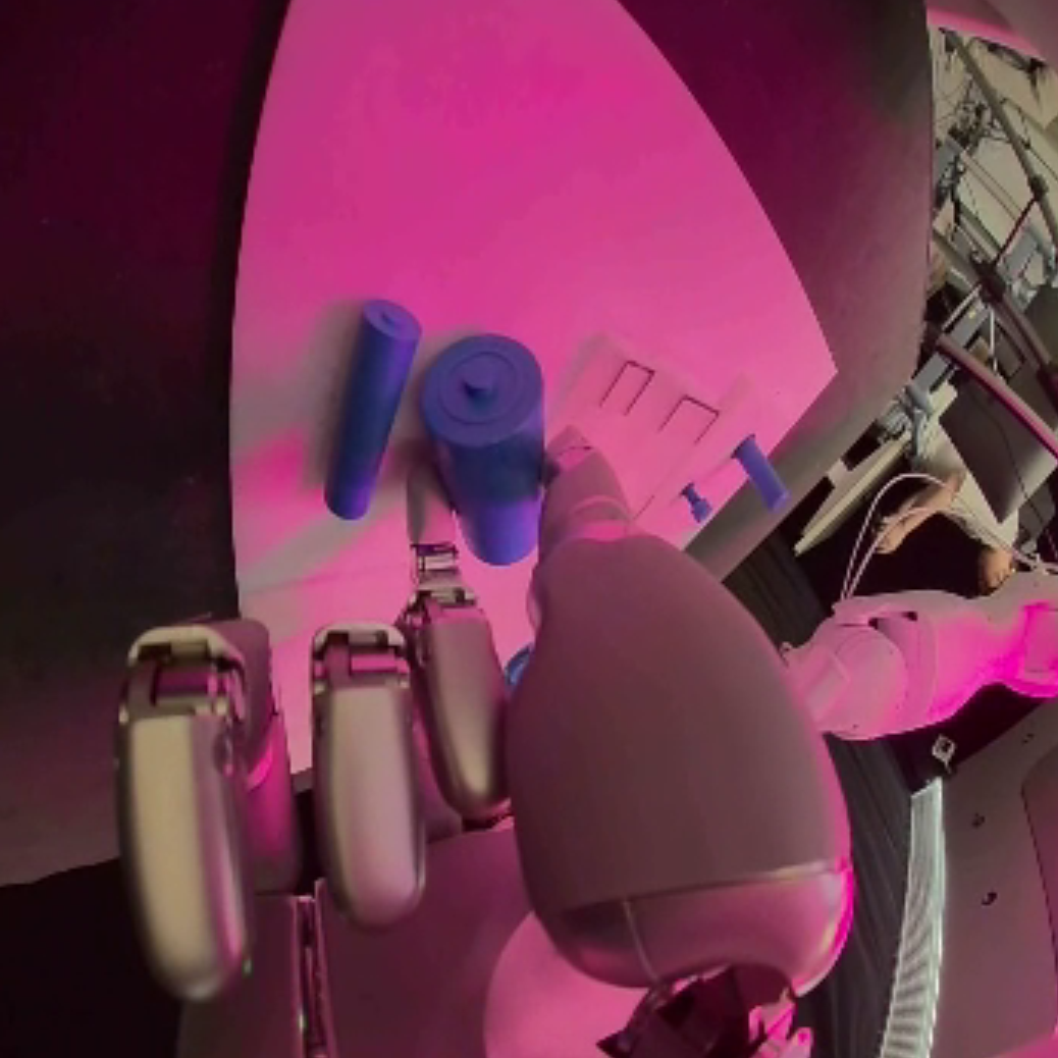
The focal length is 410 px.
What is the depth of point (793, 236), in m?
0.138
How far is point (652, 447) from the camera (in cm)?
17.2
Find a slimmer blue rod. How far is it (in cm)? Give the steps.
Pixel: (368, 405)
Opposite edges: (344, 519), (395, 304)
Apparent span = √((395 - 344)² + (519 - 304)²) = 221 px
Real span ≈ 5.1 cm
Depth = focal length · real span / apparent span = 410 · 5.1 / 221 = 9.5 cm
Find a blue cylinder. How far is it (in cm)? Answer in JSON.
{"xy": [487, 441], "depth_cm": 10.5}
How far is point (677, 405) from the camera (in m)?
0.154
